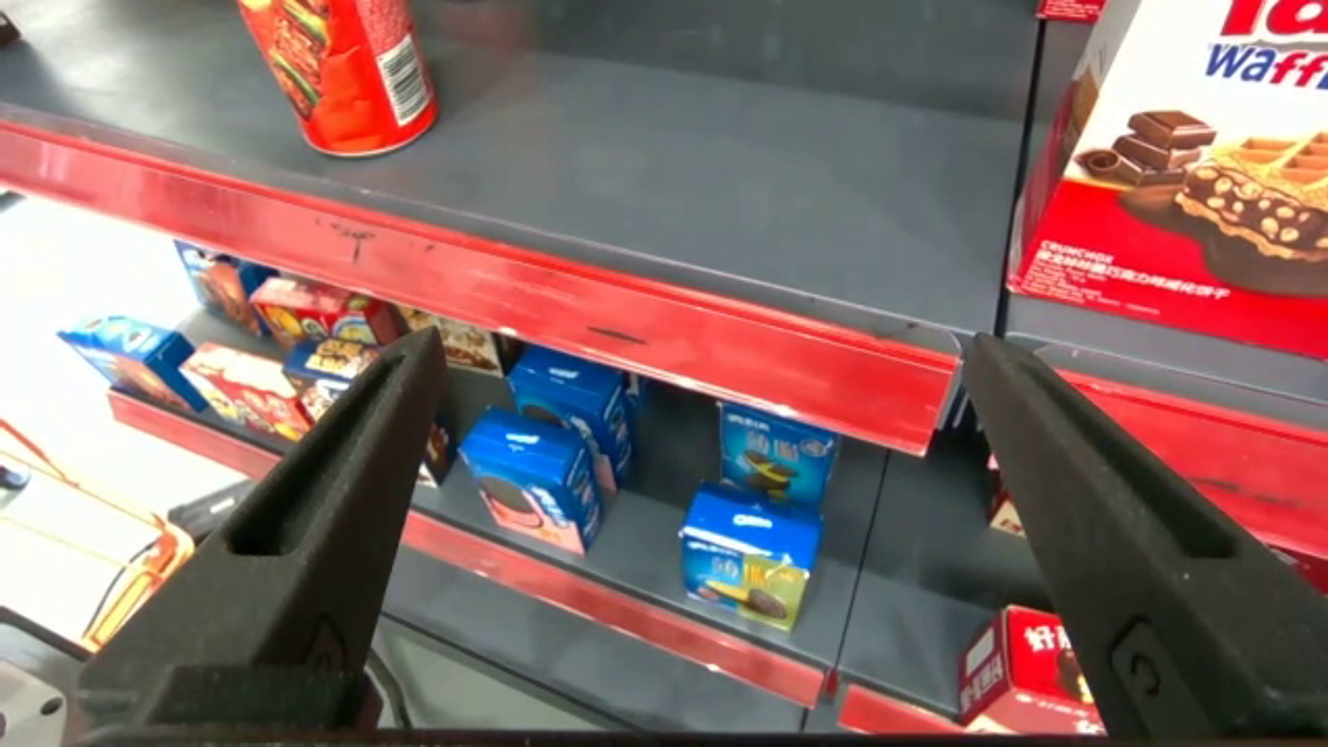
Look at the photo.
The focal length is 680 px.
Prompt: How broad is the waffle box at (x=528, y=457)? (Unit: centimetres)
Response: Approximately 13.0 centimetres

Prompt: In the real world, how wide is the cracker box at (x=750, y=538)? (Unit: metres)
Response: Approximately 0.098 metres

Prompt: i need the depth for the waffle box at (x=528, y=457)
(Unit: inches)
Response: Approximately 22.0 inches

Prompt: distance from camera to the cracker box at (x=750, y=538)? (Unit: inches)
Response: Approximately 19.4 inches

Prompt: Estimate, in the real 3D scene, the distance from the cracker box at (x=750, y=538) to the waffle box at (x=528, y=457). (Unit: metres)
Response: Approximately 0.192 metres

